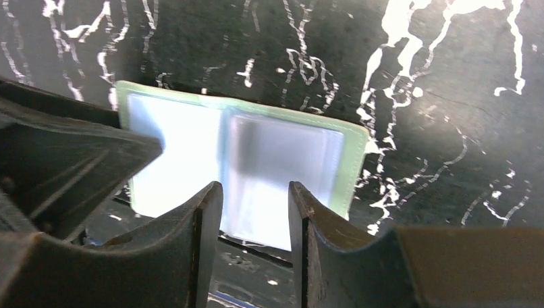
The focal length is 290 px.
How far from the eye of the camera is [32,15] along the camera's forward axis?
7.46 inches

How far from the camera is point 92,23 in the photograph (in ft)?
0.593

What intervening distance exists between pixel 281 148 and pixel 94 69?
138 mm

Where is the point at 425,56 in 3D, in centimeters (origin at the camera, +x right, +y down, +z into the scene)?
(7.4, -4.7, 14.1)

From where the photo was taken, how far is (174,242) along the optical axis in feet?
0.240

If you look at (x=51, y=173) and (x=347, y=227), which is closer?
(x=347, y=227)

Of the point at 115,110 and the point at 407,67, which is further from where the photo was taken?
the point at 115,110

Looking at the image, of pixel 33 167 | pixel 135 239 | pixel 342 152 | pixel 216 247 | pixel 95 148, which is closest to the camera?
pixel 135 239

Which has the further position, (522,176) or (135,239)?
(522,176)

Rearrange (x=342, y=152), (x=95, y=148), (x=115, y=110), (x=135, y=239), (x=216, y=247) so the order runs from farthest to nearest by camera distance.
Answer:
(x=216, y=247), (x=115, y=110), (x=342, y=152), (x=95, y=148), (x=135, y=239)

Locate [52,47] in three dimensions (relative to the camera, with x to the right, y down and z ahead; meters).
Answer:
(-0.151, -0.073, 0.197)

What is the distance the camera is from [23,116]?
0.114 meters

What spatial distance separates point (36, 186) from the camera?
130 mm

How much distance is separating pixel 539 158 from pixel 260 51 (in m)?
0.153

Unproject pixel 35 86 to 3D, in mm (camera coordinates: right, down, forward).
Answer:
(-178, -51, 215)

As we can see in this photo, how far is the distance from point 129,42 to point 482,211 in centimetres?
23.3

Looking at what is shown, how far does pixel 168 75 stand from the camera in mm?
182

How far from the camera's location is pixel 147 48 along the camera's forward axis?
17.8 cm

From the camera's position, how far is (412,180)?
170 millimetres

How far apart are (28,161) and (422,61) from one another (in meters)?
0.187

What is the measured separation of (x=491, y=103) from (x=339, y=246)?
0.128 meters

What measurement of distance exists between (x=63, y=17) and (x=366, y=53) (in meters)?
0.190

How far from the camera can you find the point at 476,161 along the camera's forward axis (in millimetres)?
156
